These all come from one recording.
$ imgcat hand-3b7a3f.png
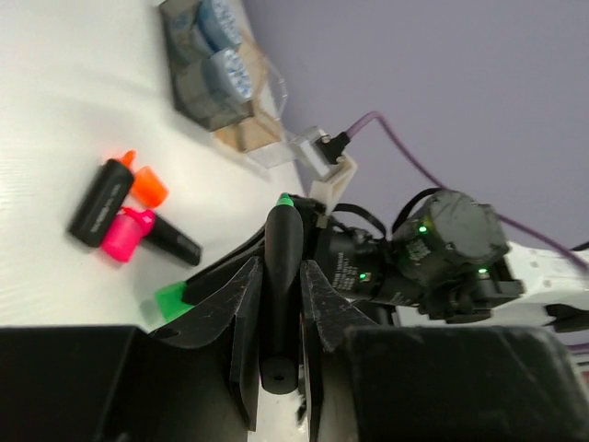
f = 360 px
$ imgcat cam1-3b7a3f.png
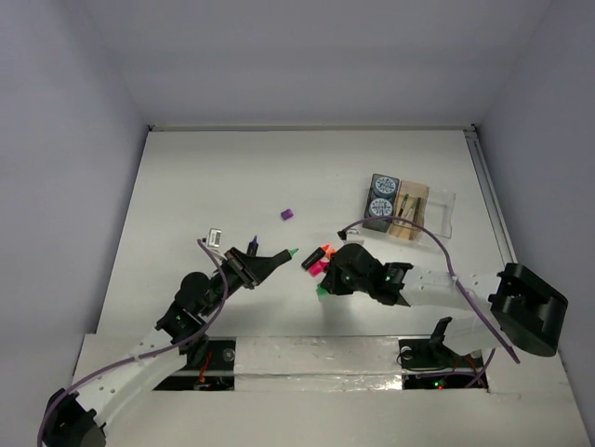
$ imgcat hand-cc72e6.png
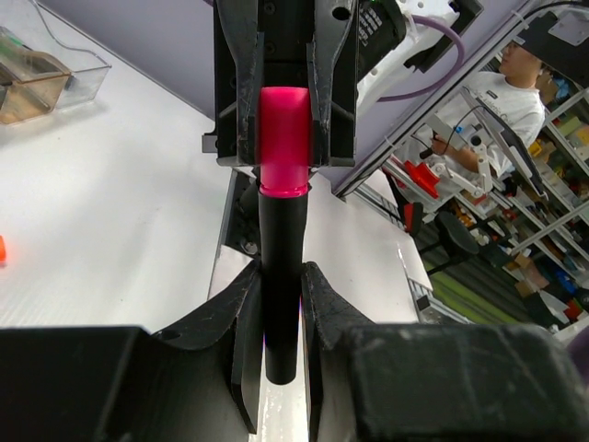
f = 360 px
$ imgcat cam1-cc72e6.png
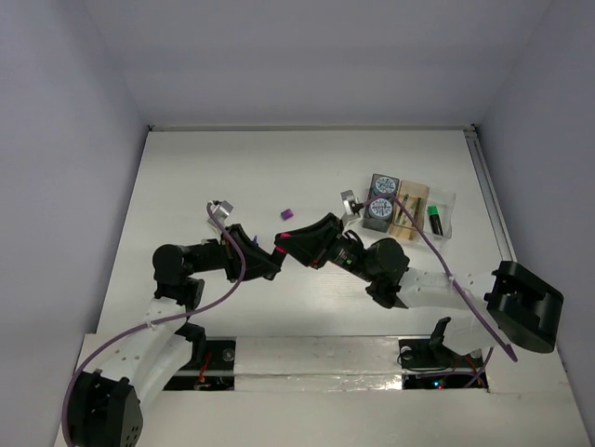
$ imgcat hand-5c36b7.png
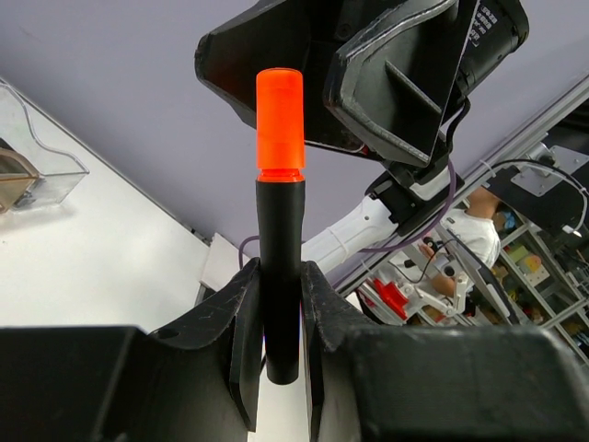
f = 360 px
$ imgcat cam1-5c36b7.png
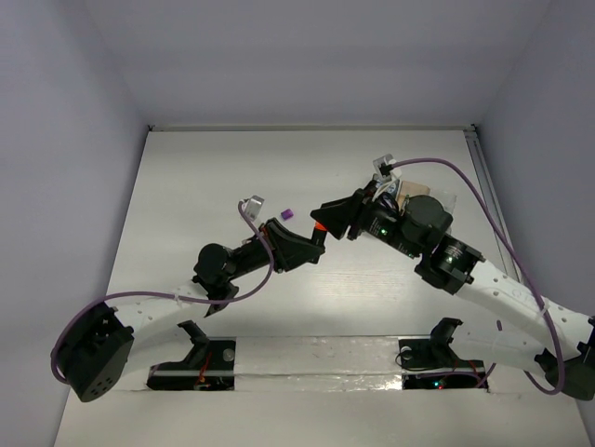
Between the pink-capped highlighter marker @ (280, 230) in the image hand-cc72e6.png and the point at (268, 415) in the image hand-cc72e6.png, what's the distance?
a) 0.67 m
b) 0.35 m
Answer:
b
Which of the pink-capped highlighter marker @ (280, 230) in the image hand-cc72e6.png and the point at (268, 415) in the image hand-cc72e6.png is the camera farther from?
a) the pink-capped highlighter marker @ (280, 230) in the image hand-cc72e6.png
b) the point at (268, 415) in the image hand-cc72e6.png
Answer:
b
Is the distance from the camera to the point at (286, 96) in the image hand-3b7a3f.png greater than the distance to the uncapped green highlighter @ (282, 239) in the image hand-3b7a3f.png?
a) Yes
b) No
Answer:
a
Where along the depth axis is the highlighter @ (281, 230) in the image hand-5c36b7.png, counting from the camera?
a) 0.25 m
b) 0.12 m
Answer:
b
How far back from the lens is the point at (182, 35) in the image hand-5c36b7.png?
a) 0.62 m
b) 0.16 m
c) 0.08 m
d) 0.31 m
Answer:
a
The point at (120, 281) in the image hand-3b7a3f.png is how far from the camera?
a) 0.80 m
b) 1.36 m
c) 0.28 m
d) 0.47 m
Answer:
c
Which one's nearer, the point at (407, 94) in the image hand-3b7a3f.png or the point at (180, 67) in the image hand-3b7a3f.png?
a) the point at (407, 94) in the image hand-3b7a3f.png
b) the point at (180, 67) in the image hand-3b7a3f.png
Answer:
b
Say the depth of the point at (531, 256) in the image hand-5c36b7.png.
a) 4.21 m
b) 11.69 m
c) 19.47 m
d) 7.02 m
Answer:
a
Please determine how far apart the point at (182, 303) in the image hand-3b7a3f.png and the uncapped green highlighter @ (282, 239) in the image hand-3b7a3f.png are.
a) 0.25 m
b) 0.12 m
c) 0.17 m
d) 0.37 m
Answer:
c
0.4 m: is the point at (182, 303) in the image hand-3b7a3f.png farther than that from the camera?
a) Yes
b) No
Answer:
b
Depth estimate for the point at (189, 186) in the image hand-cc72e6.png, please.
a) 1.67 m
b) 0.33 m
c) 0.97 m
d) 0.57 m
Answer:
d
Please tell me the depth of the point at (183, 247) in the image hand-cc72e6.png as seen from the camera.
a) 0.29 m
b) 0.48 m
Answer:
b
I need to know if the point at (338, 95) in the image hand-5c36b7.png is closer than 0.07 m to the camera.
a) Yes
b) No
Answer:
b
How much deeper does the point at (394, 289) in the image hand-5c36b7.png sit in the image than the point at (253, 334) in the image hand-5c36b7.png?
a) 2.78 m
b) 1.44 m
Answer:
b
